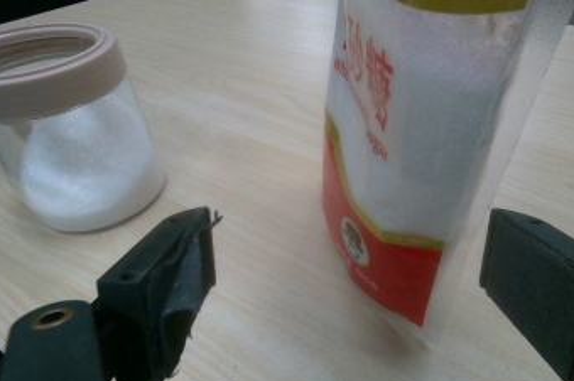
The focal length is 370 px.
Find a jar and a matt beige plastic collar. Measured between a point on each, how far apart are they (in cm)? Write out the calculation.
Jar: pixel (49, 112), depth ~ 16.0 cm
Matt beige plastic collar: pixel (34, 71), depth ~ 15.1 cm
Difference in the image plane ~ 1.5 cm
Depth difference = 16.0 - 15.1 = 0.9 cm
Total distance = sqrt(difference in the image plane**2 + depth difference**2) = sqrt(1.5**2 + 0.9**2) = 1.7 cm
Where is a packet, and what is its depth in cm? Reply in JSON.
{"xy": [441, 61], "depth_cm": 8.5}
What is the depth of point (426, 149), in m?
0.099
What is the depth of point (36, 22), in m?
0.478
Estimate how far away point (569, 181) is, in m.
0.233
